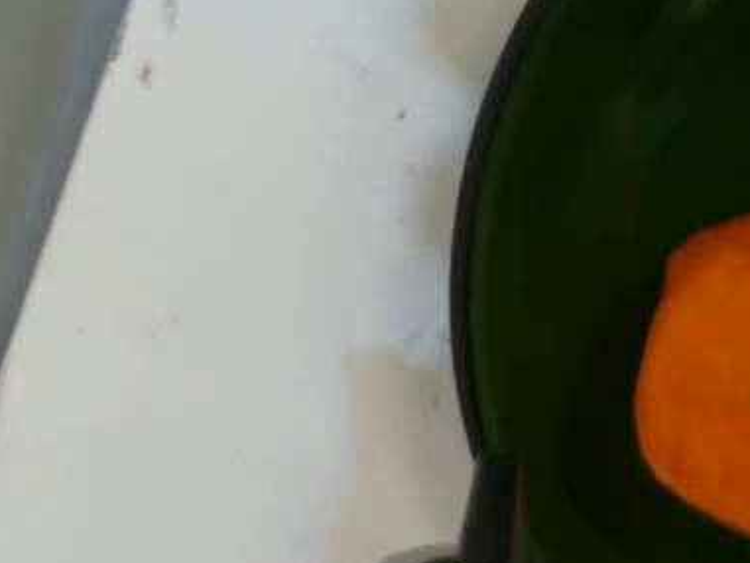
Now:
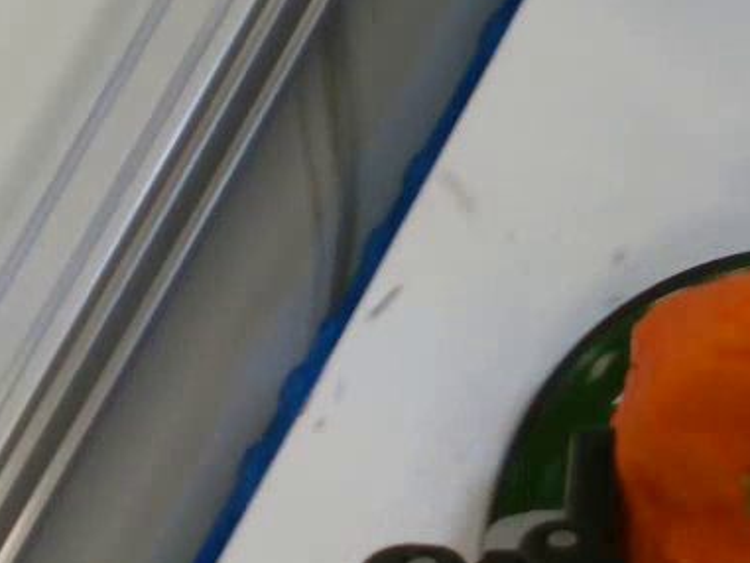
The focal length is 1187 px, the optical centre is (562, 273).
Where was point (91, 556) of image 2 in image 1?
out of view
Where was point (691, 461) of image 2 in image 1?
moved
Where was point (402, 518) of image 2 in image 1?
[300, 250]
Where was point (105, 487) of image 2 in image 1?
out of view
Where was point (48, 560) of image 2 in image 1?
out of view
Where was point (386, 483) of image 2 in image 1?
[266, 194]
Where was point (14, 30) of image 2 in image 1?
out of view
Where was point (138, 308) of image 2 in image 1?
out of view
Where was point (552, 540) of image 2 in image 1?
on the gripper
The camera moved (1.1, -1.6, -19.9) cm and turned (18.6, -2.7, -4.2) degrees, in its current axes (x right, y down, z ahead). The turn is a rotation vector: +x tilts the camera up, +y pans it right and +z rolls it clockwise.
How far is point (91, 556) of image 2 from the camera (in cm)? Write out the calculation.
Same point in image 1: out of view, so can't triangulate
Depth ≈ 63.6 cm
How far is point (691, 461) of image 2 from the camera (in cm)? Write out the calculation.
Same point in image 1: it moved, so can't triangulate
Depth ≈ 16.2 cm
